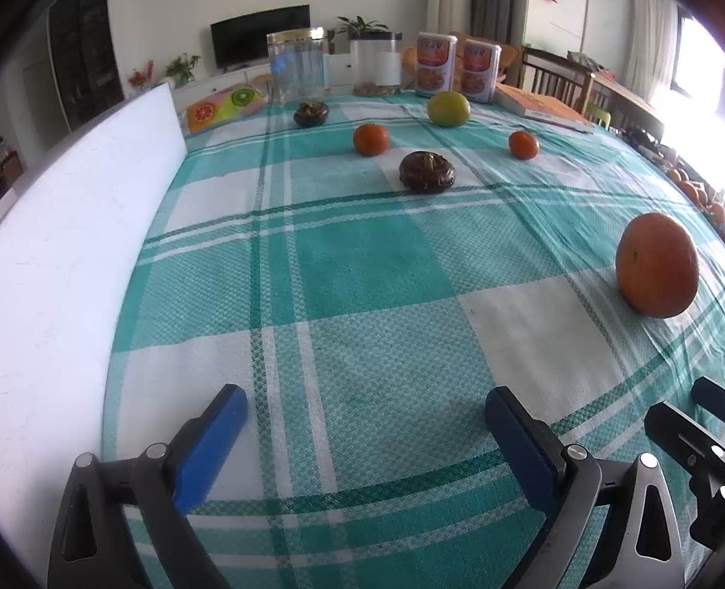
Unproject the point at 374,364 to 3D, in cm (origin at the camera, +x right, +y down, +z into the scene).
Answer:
(0.5, 2.9, 12.2)

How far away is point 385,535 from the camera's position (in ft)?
0.257

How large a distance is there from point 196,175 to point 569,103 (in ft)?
7.463

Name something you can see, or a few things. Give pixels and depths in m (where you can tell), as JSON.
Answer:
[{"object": "plain white board", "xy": [62, 238]}, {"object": "yellow-green round fruit", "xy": [447, 109], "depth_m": 0.282}]

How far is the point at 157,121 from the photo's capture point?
198mm

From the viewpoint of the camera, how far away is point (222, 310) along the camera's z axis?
14.0 cm

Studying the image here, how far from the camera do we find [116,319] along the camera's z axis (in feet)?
0.439

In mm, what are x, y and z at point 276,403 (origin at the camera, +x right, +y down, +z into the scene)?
(-35, 44, 111)

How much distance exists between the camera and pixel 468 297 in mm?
144

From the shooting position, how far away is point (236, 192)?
0.698ft

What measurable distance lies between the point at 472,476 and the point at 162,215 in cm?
27.3

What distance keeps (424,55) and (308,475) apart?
532 mm

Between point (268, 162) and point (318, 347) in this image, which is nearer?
point (318, 347)

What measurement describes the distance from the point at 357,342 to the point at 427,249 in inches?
2.82

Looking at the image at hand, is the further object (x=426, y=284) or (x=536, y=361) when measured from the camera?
(x=426, y=284)

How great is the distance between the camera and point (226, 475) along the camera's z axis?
90 mm

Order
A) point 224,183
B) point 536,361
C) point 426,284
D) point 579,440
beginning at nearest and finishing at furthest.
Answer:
point 579,440 < point 536,361 < point 426,284 < point 224,183

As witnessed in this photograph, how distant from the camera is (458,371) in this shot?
11.9 cm
